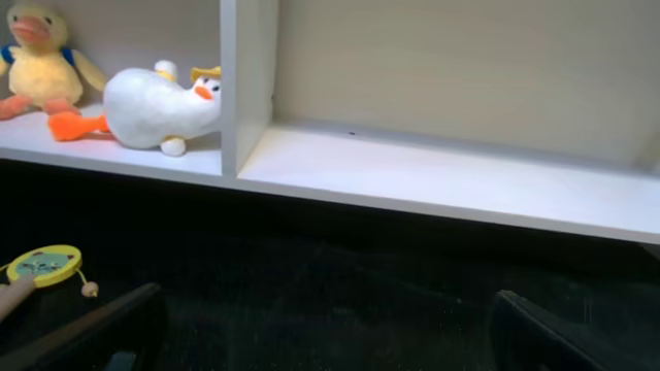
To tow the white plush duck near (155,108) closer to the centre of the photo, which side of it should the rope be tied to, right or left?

Right.

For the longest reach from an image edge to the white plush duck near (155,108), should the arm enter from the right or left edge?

Right.

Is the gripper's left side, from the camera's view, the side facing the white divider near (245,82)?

Yes.

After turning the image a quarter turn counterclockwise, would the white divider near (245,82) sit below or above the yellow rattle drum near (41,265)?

Above.

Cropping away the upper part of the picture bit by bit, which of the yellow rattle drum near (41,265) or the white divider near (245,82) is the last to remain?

The yellow rattle drum.

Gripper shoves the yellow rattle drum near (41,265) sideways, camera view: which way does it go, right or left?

Left.

